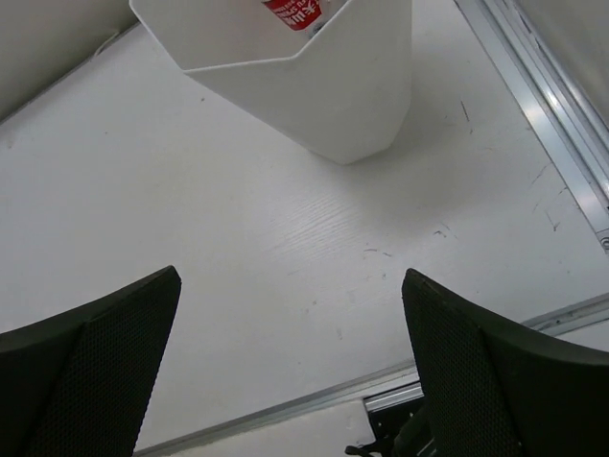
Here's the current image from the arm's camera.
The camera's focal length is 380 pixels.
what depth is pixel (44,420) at Roughly 2.9 inches
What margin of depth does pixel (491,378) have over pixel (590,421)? Roughly 0.9 inches
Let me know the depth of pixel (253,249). Roughly 21.3 inches
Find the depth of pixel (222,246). Roughly 22.1 inches
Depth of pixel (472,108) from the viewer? Roughly 18.3 inches
